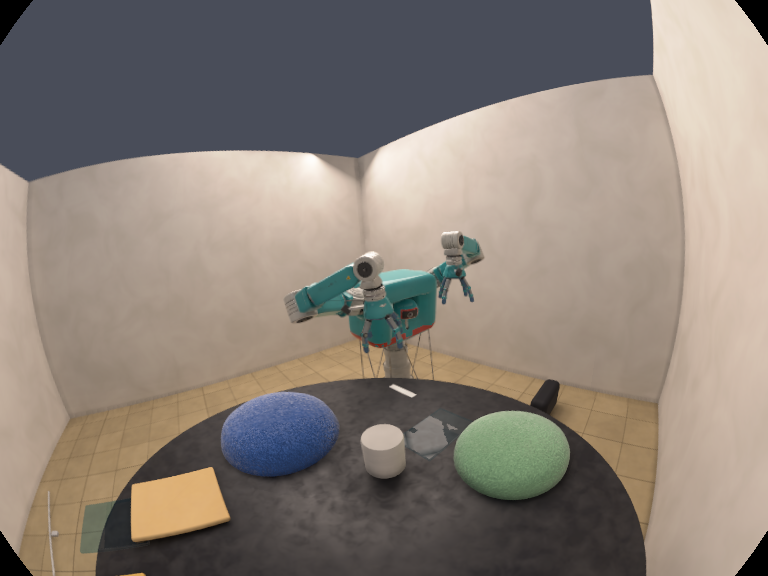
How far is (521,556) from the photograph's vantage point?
26.6 cm

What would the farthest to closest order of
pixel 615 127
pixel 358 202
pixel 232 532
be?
pixel 358 202 → pixel 615 127 → pixel 232 532

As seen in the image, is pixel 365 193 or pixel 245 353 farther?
pixel 365 193

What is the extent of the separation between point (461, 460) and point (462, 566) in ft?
0.853

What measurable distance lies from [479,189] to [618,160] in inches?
49.23

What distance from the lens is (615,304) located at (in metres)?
1.502

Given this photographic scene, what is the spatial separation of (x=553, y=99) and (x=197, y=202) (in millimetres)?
3341

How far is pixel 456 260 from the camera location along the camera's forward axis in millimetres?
957

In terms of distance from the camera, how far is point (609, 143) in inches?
50.70

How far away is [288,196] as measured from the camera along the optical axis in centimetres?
287.0

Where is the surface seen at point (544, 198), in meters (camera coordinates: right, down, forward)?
(1.254, -0.699, 1.807)

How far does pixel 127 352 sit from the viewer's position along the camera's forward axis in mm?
1797

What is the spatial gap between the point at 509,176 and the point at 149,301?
11.427 ft

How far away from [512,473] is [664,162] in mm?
2121

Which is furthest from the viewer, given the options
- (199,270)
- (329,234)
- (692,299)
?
(329,234)

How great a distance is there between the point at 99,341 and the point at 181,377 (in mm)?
986

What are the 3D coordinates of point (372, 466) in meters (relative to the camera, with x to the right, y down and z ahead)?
(-0.026, 0.406, 0.531)

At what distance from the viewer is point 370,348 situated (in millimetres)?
3283

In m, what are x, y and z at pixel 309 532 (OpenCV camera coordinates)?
(-0.147, 0.482, 0.373)

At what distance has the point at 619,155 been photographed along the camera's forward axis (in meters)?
1.257

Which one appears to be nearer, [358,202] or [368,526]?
[368,526]

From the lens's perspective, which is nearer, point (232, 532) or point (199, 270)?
point (232, 532)

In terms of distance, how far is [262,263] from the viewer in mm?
2751
